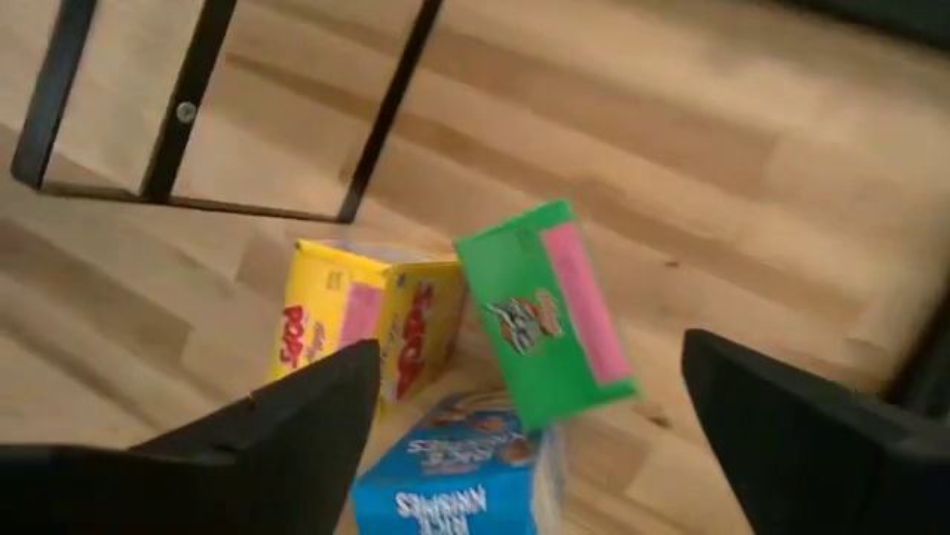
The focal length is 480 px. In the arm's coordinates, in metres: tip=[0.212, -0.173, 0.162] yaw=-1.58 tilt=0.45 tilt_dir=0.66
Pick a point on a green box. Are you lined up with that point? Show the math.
Green box: pixel (542, 311)
Spot straight below the gripper: (562, 321)
Error right in the picture ≈ -0.007 m
Error up in the picture ≈ 0.003 m
Picture right, in the arm's axes = (cos(yaw), sin(yaw)) = (cos(-1.58), sin(-1.58)) = (-0.009, -1.000)
Picture up, in the arm's axes = (-sin(yaw), cos(yaw)) = (1.000, -0.009)
Move = error right × picture right + error up × picture up = -0.007 × (-0.009, -1.000) + 0.003 × (1.000, -0.009) = (0.003, 0.007) m
New position = tip + move = (0.212, -0.173) + (0.003, 0.007) = (0.215, -0.166) m
Length of the move = √(0.003² + 0.007²) = 0.008 m
Lined up (within 0.02 m)? 0.008 < 0.02, so yes
